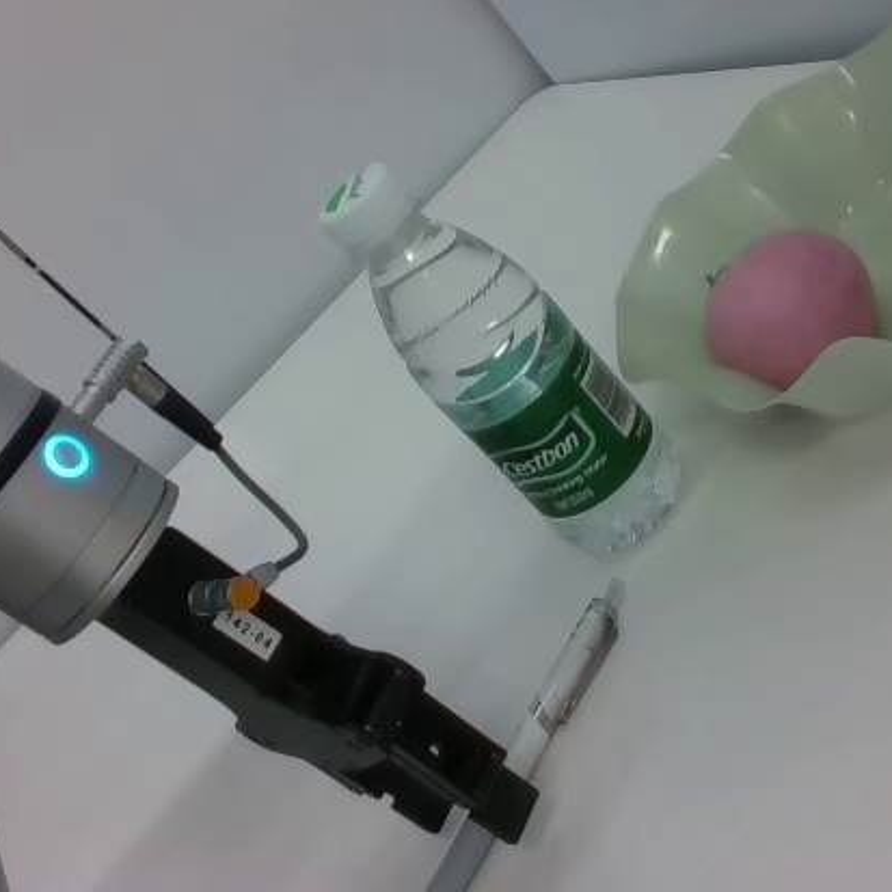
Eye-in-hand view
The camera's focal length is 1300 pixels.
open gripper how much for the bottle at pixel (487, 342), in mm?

Around 57 mm

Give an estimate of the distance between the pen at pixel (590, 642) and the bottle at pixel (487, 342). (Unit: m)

Around 0.117 m

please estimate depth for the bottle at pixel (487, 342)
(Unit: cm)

Around 47.0 cm

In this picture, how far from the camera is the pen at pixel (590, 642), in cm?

Around 47.9 cm

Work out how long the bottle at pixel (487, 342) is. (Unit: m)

Around 0.177 m

